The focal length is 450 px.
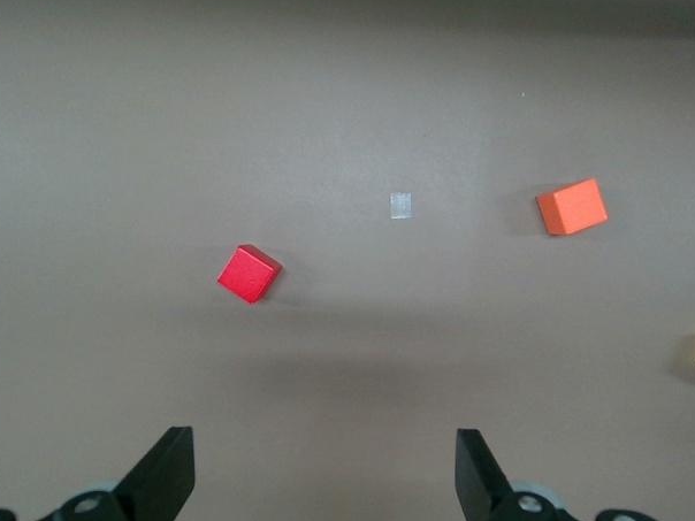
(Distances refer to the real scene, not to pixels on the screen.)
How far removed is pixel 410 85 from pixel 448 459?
463 millimetres

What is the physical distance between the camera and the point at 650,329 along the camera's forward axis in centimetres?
54.2

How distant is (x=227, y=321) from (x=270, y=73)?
302 millimetres

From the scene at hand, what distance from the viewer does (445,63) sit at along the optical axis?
52.6cm

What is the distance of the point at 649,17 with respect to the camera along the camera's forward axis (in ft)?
1.706

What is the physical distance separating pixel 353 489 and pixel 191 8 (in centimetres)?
61.7

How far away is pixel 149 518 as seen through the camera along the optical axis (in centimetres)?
11.7

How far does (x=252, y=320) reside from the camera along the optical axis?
21.58 inches

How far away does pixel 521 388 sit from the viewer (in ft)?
1.800

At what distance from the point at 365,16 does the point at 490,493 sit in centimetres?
53.8

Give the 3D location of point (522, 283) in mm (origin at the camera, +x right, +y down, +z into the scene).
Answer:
(215, 28, 541)

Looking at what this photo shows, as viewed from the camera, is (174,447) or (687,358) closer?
(174,447)

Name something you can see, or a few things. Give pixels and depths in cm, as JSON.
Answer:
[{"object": "table", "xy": [326, 473], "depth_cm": 55.9}]

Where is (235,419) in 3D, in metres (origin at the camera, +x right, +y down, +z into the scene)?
(-0.141, 0.199, 0.556)

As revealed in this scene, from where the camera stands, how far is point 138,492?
11.3 cm

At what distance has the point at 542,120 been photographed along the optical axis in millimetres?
529
